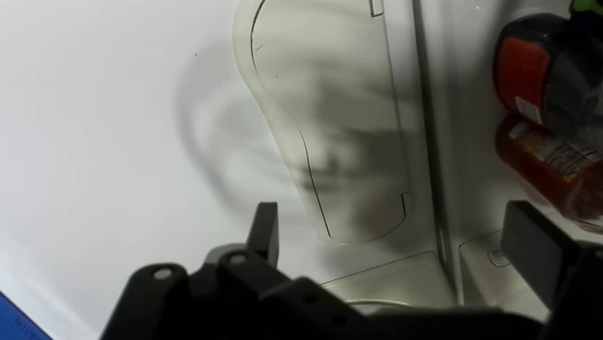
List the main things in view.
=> White panels, black gripper, red and black containers, blue corner.
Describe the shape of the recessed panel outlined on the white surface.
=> It is elongated, with a rounded, curving left side and a fairly straight right side.
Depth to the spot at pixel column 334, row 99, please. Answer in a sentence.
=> Seen from the camera, the spot at pixel column 334, row 99 lies at a depth of 15.7 inches.
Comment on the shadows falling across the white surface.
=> Soft, blurry grey shadows.
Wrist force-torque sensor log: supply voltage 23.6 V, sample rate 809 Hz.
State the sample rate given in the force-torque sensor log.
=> The sample rate is 809 Hz.
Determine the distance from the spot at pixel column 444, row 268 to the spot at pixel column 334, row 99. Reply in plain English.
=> Straight-line distance, the spot at pixel column 444, row 268 to the spot at pixel column 334, row 99: 12.4 inches.
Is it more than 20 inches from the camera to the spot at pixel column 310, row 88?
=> No.
